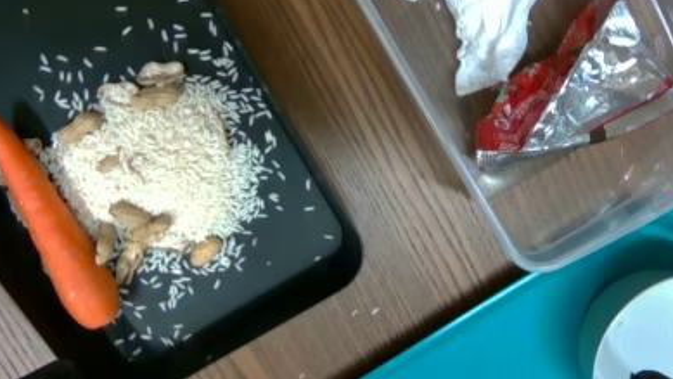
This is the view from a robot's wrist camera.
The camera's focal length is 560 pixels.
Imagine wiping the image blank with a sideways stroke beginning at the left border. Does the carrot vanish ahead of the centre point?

Yes.

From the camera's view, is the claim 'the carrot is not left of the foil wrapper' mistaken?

Yes.

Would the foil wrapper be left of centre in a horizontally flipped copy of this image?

Yes.

